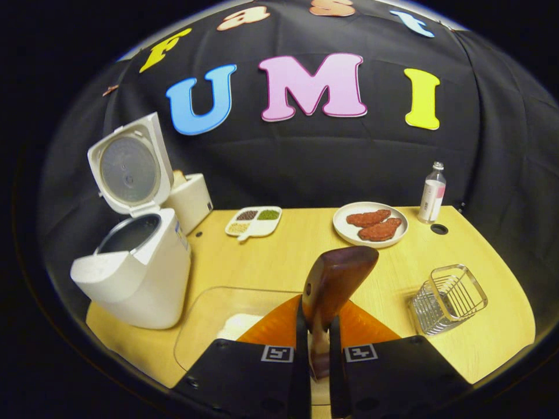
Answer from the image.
- What is the depth value of the plate located at x=343, y=225, in millimeters? Roughly is fine. Digits only.
= 466
- how far behind the spoon located at x=332, y=285, depth-wise, is the bottle located at x=432, y=193, in millimeters? Roughly is fine. Digits only.
= 297
- What's the range from the camera to the divided dish located at x=253, y=221, in millimeters? Roughly is fine. Digits only.
= 544
- distance camera point x=421, y=170
(in millimeters) Roughly is fine. Digits only.
= 562
- Which is at less depth: point x=329, y=174 or point x=256, y=285?
= point x=256, y=285
- Is point x=251, y=125 more remote from the camera than point x=205, y=286?
= yes
- Does point x=332, y=330 fall at a range of less than 140 millimetres from the camera?
= yes
